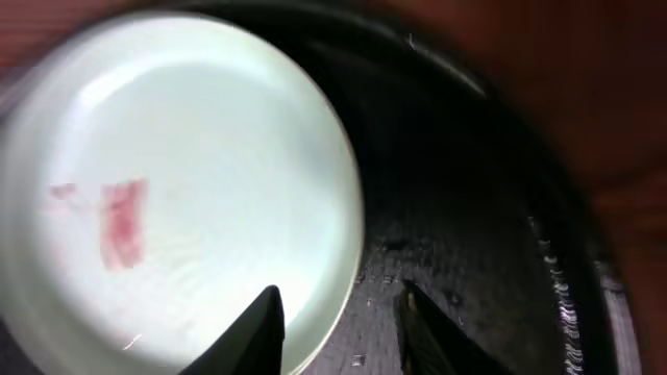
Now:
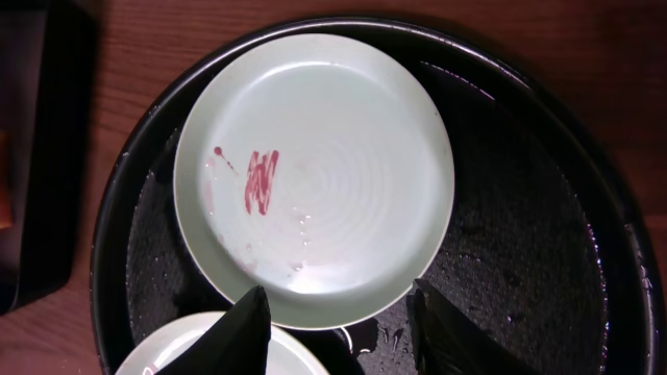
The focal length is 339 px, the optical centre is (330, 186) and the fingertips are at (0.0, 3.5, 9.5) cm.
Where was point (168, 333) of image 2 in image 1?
out of view
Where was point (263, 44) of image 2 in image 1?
[97, 35]
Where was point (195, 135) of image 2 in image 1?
[15, 175]
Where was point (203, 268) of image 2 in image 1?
[59, 351]
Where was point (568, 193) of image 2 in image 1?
[504, 185]
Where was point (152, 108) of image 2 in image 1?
out of view
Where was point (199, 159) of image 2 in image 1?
[29, 208]
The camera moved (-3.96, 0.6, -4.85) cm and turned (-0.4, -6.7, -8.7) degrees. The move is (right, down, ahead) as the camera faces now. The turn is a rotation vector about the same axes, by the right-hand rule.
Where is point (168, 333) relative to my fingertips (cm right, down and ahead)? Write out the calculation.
Same point in image 1: out of view, so can't triangulate
Estimated depth ~ 22.3 cm
Right of the camera ~ -10.8 cm
Down from the camera ~ 9.8 cm
Offset = (right, down, depth) - fingertips = (-10.8, 9.8, 22.3) - (0.0, 3.5, 9.5) = (-10.8, 6.3, 12.8) cm
Between the fingers? no
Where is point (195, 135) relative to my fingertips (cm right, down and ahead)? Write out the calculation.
Same point in image 1: (15, 175)
Lens distortion: small
With the camera's turn undone = (15, 175) rotated by (0.4, 6.7, 8.7) degrees = (86, 133)
Disparity in x = 86 - 195 = -109 px
Pixels from centre = 86 - 330 = -244 px
Depth = (focal length * move right - pixels from centre * move ahead) / disparity = (339 * (-3.96) - (-244) * (-4.85)) / (-109) = (-1342.44 - 1183.4) / (-109) = -2525.84 / (-109) = 23.2 cm
Right of the camera = (x - centre x) * depth / focal length = (195 - 330) * 23.2 / 339 = -9.2 cm
Down from the camera = (y - centre y) * depth / focal length = (135 - 186) * 23.2 / 339 = -3.5 cm
Offset = (right, down, depth) - fingertips = (-9.2, -3.5, 23.2) - (0.0, 3.5, 9.5) = (-9.2, -7.0, 13.7) cm
Between the fingers? no
